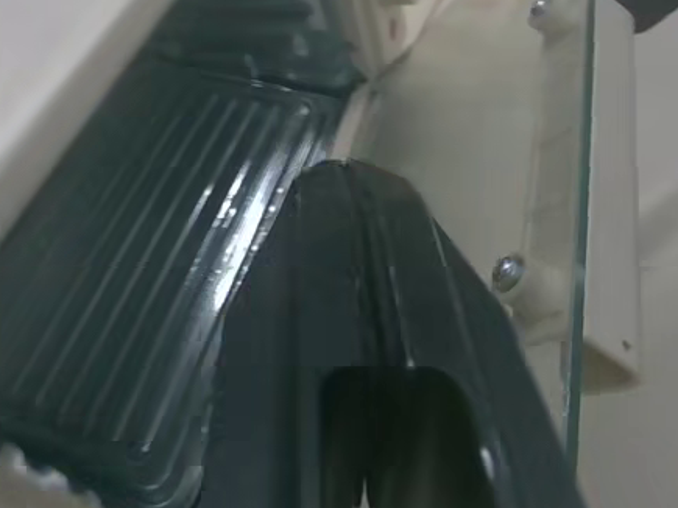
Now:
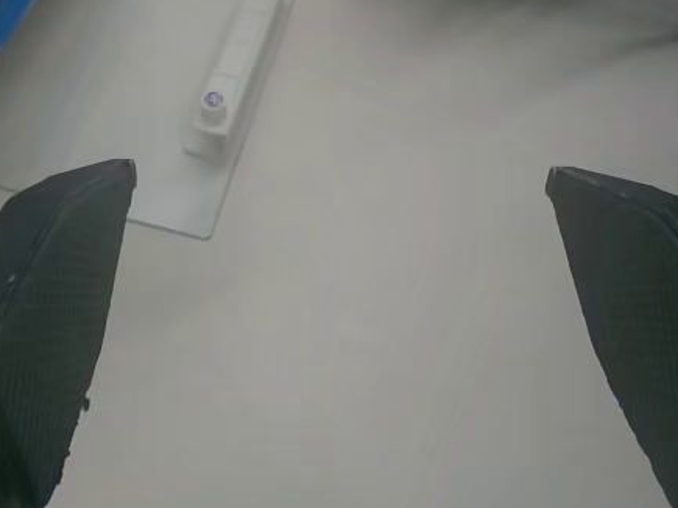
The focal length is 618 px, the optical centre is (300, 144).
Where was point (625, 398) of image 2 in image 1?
on the gripper
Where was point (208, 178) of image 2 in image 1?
out of view
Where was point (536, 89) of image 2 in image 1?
out of view
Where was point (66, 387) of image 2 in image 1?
on the gripper
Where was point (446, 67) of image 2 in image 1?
out of view
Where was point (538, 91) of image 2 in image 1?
out of view
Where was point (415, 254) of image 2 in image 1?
out of view
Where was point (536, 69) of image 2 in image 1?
out of view
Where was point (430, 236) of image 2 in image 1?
out of view
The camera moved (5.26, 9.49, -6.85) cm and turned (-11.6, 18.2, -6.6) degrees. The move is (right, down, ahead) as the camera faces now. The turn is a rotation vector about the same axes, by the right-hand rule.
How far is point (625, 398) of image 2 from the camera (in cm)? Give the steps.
Match in image 1: it moves with the camera, so can't triangulate
Estimated depth ≈ 7.8 cm
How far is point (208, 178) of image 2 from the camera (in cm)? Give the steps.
Match in image 1: out of view, so can't triangulate
Estimated depth ≈ 28.5 cm
